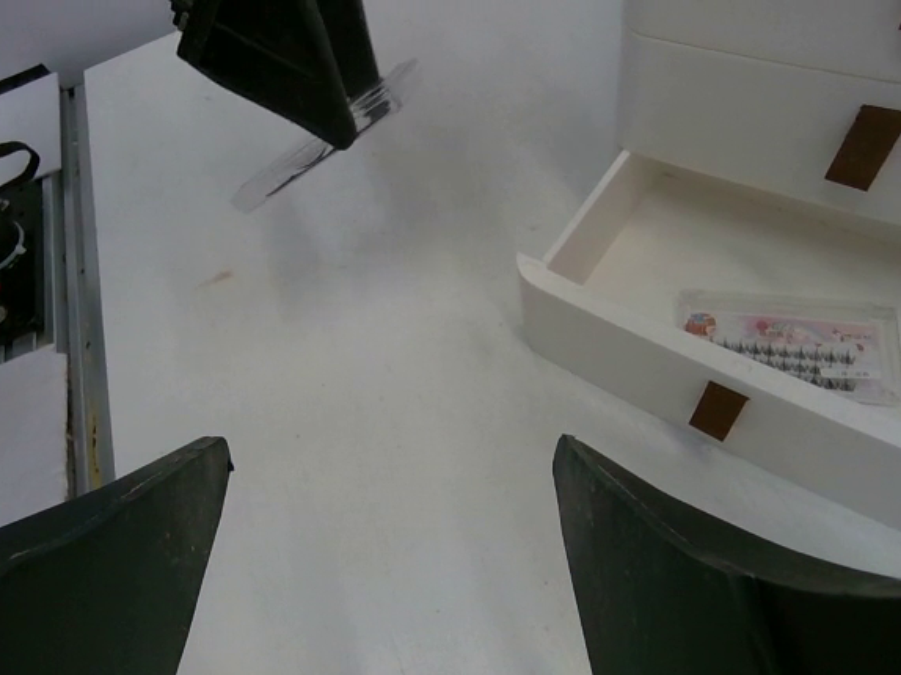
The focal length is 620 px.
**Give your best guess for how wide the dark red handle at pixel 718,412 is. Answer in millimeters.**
19mm

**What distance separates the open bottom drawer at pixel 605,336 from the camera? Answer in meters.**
0.341m

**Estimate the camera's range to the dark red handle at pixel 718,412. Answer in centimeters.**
32.0cm

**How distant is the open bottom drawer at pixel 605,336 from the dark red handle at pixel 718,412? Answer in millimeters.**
70mm

